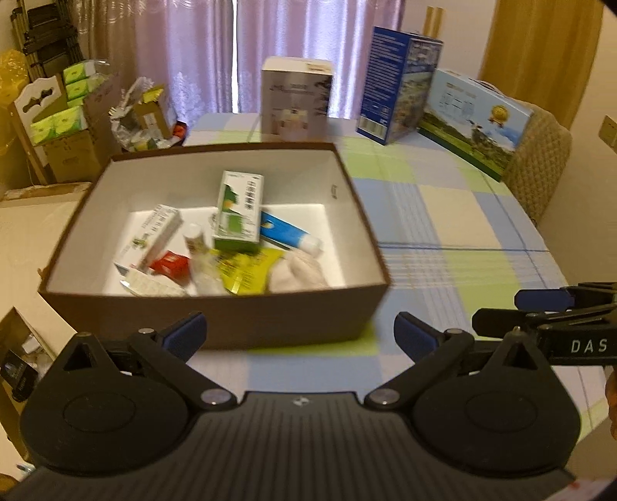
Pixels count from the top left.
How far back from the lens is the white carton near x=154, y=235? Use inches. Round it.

14

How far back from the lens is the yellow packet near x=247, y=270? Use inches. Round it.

13

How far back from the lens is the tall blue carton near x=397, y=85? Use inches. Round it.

20

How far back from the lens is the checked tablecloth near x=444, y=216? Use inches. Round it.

19

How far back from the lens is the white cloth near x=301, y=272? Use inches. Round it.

11

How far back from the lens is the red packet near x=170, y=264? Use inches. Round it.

13

